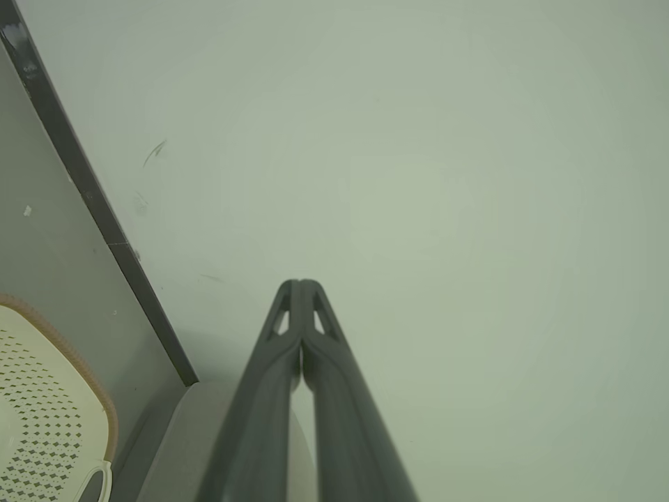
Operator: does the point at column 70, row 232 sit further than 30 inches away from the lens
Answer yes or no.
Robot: No.
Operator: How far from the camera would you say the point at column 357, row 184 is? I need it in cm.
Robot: 53.2 centimetres.
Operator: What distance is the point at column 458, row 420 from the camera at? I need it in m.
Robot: 0.852 metres.
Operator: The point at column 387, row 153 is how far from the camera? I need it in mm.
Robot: 503 millimetres.
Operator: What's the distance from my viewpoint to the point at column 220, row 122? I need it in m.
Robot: 0.485 metres.
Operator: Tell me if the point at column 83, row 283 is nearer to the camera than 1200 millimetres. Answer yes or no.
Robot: Yes.
